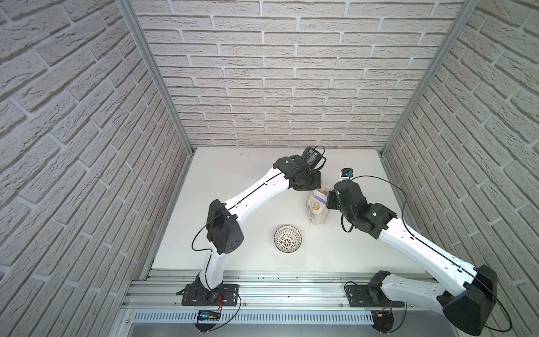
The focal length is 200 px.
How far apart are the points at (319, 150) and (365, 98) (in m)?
0.378
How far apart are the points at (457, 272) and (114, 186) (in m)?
0.962
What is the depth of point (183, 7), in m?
0.724
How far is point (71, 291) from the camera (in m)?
0.546
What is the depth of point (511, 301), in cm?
58.2
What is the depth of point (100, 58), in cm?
61.9
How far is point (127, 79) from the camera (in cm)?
74.1
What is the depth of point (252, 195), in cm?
52.2
